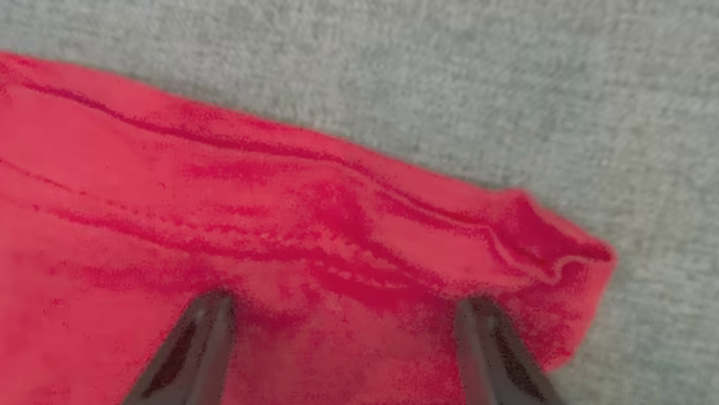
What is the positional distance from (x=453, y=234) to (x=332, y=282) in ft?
0.080

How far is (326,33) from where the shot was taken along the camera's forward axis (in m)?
0.126

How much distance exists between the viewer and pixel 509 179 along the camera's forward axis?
0.119m

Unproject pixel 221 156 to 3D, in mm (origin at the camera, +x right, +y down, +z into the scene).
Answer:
(-27, -9, 124)

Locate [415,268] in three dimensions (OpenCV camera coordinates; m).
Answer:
(0.010, 0.012, 0.120)

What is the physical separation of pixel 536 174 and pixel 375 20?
0.042 metres

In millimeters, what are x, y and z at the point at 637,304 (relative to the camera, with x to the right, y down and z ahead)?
(49, 18, 115)

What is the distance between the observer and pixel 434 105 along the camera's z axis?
12.2cm

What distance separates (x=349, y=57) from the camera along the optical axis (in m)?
0.125

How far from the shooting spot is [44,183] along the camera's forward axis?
122 mm

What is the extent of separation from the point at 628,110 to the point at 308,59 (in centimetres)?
5.9

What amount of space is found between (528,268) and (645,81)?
38 millimetres

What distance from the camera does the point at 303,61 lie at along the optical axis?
0.127 m

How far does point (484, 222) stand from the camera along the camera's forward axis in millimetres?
118

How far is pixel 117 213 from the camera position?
12.4 cm

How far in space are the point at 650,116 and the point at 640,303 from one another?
3.3 cm

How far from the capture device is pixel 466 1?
0.396 feet

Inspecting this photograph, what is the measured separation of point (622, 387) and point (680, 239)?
2.8 centimetres
